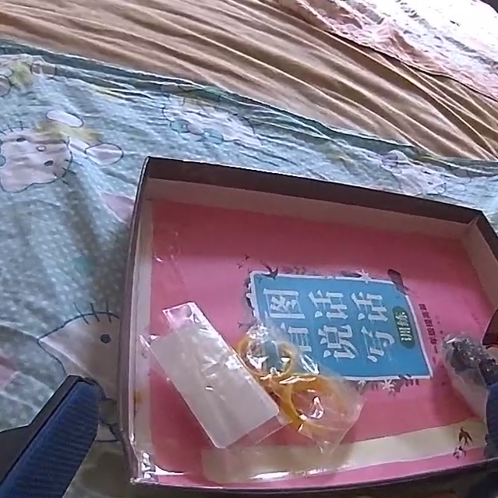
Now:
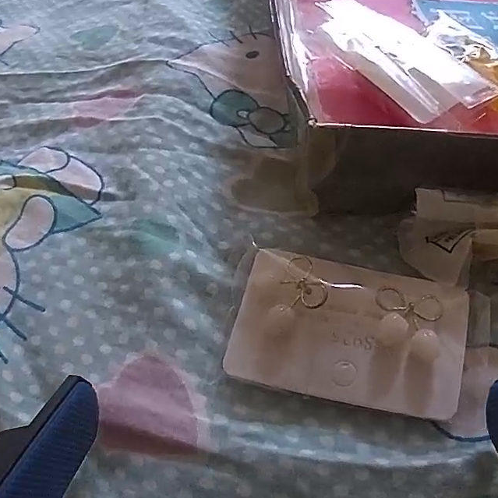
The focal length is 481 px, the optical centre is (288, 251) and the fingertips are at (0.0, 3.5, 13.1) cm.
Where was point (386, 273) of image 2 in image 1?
out of view
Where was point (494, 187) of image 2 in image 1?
out of view
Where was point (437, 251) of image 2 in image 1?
out of view
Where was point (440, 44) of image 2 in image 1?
[252, 359]
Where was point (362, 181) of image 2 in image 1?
out of view
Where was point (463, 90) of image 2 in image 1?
[255, 421]
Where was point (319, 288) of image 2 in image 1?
out of view
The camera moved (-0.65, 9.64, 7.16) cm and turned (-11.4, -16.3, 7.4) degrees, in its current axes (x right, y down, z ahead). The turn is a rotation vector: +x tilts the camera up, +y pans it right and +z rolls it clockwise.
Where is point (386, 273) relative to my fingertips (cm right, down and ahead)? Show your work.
Match in image 1: out of view, so can't triangulate
Depth by eye ≈ 13.7 cm
Right of the camera = (x - centre x) × depth / focal length = (386 - 288) × 13.7 / 481 = 2.8 cm
Down from the camera = (y - centre y) × depth / focal length = (273 - 251) × 13.7 / 481 = 0.6 cm
Offset = (right, down, depth) - fingertips = (2.8, 0.6, 13.7) - (0.0, 3.5, 13.1) = (2.8, -2.9, 0.6) cm
Between the fingers? no
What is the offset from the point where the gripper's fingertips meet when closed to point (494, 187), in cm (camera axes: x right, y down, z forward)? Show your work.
Match in image 1: out of view, so can't triangulate
Depth by eye ≈ 14.6 cm
Right of the camera ≈ 6.7 cm
Down from the camera ≈ -2.1 cm
Offset = (right, down, depth) - fingertips = (6.7, -2.1, 14.6) - (0.0, 3.5, 13.1) = (6.7, -5.6, 1.5) cm
Between the fingers? no
